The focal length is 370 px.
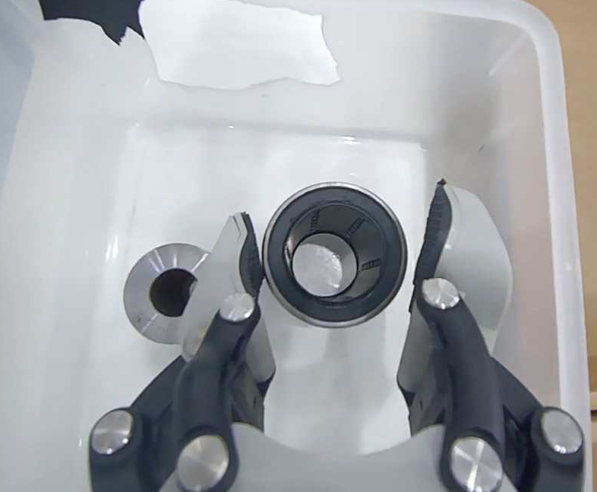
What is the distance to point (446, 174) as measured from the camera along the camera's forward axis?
0.631ft

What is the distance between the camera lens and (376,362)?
19.4cm

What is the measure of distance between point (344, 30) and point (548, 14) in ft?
0.638

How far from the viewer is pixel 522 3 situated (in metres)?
0.106

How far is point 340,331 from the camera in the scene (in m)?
0.196

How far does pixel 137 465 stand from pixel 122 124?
18.6 cm

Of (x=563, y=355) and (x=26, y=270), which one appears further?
(x=26, y=270)

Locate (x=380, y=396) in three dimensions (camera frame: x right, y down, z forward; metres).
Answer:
(0.041, 0.079, 0.192)

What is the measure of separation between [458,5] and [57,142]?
0.595ft

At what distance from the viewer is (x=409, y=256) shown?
19.8 cm

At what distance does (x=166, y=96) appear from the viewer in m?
0.188

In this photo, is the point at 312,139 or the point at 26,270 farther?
the point at 312,139

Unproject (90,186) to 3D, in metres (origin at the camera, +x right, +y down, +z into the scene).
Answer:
(-0.109, -0.032, 0.204)

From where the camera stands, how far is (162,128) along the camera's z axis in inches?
8.26

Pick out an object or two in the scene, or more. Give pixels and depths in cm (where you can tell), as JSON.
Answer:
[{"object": "linear bearing", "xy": [336, 257]}, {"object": "flanged metal bushing", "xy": [162, 292], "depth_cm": 15.2}, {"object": "clear plastic bin", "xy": [545, 132]}]

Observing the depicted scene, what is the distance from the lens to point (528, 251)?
0.114 m

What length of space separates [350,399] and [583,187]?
0.620 feet

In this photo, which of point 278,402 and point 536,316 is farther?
point 278,402
